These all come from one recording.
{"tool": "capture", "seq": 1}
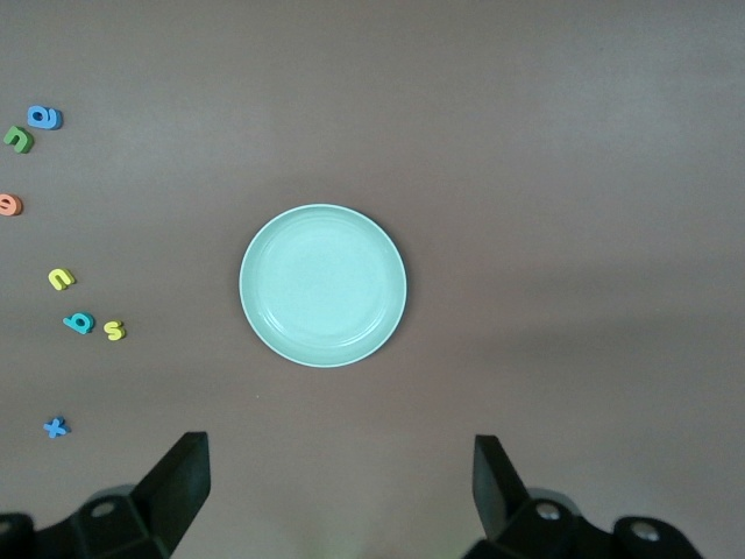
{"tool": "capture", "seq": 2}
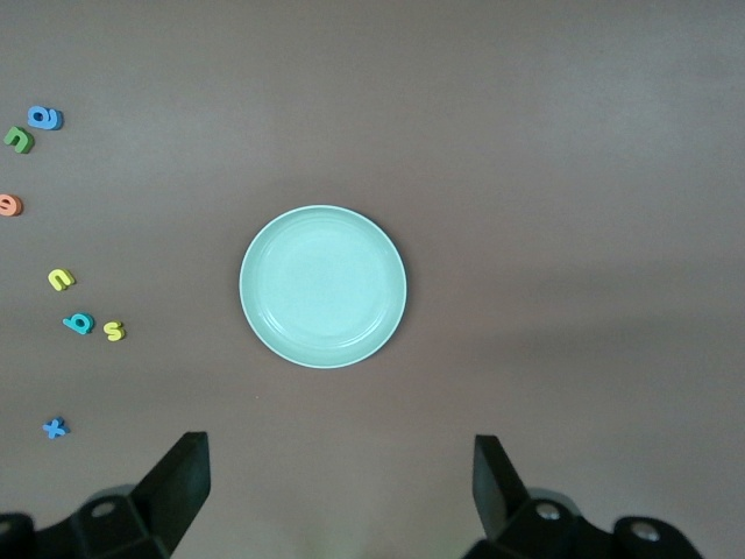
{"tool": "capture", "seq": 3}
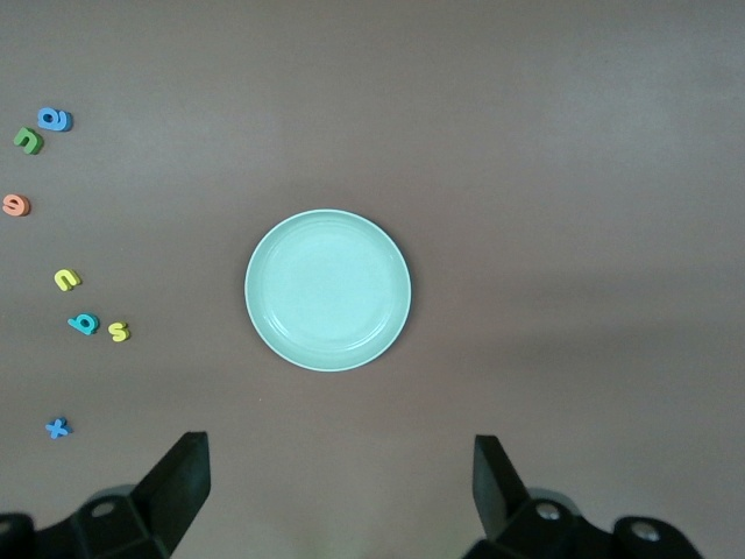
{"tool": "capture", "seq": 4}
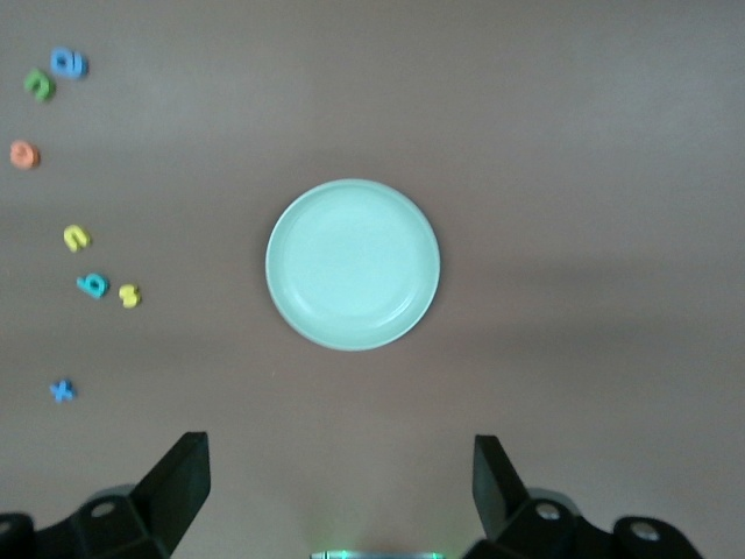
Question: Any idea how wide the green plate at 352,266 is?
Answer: 0.201 m

